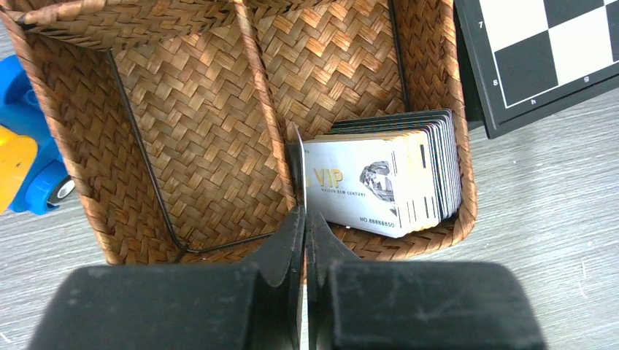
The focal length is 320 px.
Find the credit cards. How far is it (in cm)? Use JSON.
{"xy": [398, 182], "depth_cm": 16.2}
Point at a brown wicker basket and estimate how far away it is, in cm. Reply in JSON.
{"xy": [197, 117], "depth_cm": 22.4}
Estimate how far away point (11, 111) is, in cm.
17.6
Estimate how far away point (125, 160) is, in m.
0.200
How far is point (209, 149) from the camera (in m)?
0.230
